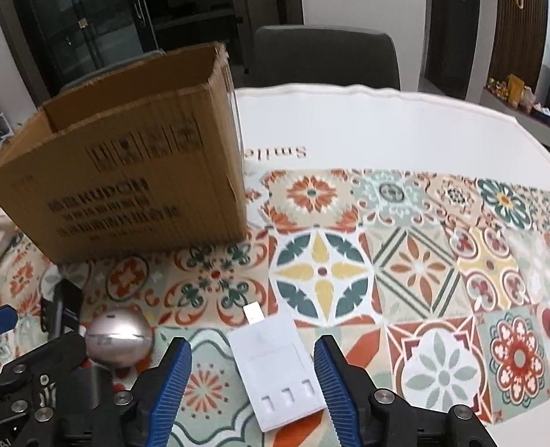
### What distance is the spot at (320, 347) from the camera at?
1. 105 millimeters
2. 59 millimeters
1

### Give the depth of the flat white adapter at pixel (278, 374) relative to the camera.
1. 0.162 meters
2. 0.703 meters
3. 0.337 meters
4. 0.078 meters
1

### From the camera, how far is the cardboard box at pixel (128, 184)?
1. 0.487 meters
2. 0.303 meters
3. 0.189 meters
3

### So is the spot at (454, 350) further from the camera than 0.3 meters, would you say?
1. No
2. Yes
1

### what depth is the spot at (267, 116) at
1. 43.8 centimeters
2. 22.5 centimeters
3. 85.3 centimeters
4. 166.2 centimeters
1

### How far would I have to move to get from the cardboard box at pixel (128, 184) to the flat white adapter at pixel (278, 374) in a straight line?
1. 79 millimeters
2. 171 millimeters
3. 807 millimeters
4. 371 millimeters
2

